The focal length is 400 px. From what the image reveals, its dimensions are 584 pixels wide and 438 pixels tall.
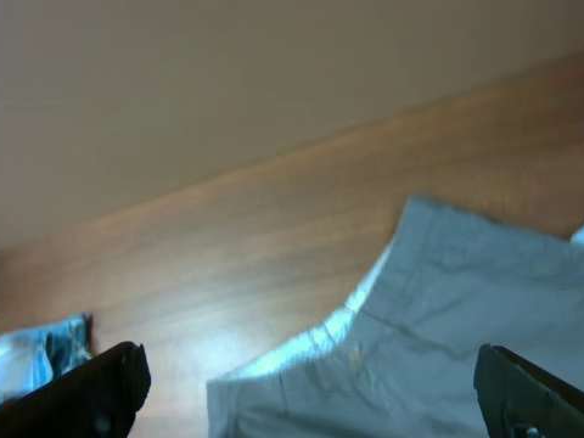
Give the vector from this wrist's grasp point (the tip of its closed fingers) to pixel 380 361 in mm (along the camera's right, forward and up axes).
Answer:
(102, 374, -137)

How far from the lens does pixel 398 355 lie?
0.463 meters

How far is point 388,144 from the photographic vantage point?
1.904 ft

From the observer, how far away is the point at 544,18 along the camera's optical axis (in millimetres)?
443

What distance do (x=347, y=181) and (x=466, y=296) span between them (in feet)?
0.763

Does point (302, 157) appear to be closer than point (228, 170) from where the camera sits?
Yes

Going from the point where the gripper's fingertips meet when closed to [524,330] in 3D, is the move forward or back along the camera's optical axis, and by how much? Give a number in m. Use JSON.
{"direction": "forward", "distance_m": 0.316}

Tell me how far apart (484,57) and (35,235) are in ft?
2.985

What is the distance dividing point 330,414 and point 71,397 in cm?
45.9

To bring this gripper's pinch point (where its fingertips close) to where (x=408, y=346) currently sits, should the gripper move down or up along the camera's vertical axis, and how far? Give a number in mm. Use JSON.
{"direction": "down", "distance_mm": 117}

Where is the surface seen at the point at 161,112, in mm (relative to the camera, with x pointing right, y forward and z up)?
(-179, 550, 146)

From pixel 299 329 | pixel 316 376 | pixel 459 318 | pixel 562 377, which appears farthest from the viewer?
pixel 299 329

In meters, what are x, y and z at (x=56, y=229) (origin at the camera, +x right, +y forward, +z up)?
(-0.492, 0.847, -0.022)

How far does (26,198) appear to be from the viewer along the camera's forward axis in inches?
28.81

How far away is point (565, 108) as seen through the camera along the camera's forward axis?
486mm

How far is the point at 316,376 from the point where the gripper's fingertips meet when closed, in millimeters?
435

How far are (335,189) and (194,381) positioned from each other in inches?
13.58

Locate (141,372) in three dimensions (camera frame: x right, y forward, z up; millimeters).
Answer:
(-37, 98, -38)

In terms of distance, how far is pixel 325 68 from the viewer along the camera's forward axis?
0.495m

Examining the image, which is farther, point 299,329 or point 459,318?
point 299,329

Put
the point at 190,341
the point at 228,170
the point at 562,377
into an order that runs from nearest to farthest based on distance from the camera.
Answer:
the point at 562,377 → the point at 190,341 → the point at 228,170

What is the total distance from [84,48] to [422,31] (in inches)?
15.15

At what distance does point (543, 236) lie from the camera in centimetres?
44.1

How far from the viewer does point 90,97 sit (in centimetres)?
51.7

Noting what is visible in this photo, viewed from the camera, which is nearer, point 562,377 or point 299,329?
point 562,377

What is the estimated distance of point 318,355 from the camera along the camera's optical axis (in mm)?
505
